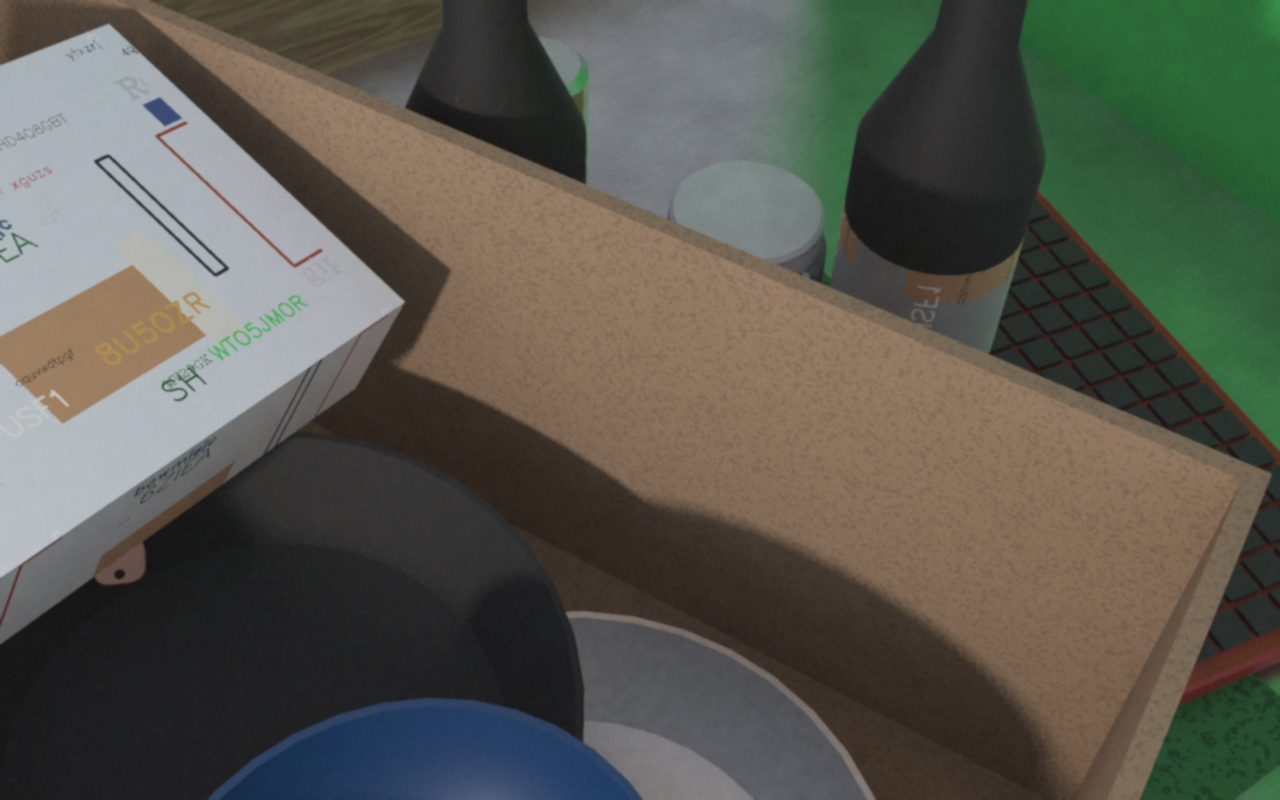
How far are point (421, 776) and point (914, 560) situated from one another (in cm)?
19.9

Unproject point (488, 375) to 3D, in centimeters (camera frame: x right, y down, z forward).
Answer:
(-6.3, -1.0, 63.7)

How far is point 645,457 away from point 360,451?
0.114 meters

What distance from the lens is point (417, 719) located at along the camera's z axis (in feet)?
1.575

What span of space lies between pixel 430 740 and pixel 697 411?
0.165 m

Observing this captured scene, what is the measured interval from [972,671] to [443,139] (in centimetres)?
28.7

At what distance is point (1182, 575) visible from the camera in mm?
498

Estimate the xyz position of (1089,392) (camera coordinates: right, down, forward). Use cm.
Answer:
(22.3, -0.4, 75.6)

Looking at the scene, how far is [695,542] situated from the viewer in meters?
0.637

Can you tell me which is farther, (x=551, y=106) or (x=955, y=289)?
(x=955, y=289)

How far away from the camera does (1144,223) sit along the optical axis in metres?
0.869

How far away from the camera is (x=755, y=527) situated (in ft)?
1.992

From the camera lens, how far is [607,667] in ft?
2.061

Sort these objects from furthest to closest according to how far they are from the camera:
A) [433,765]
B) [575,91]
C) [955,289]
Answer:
1. [575,91]
2. [955,289]
3. [433,765]

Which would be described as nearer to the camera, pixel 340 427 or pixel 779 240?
pixel 779 240

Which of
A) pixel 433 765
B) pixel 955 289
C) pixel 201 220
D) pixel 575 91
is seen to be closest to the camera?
pixel 433 765

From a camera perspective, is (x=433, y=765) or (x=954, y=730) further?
(x=954, y=730)

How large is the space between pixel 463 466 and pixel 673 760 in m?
0.167

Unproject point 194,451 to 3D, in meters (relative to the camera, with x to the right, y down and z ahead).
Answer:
(-0.146, 0.017, 0.498)

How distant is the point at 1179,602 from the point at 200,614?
363 mm

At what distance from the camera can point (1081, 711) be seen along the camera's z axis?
0.574 m

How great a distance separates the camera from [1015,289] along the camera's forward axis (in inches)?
31.59

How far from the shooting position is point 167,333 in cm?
51.3
